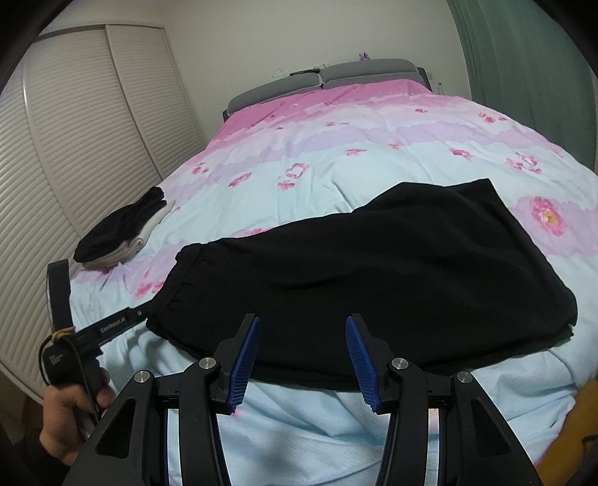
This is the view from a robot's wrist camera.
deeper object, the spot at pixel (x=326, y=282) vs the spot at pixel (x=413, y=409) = the spot at pixel (x=326, y=282)
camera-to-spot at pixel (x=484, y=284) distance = 182 mm
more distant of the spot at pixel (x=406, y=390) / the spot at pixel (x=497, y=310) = the spot at pixel (x=497, y=310)
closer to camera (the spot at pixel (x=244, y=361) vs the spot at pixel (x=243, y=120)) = the spot at pixel (x=244, y=361)
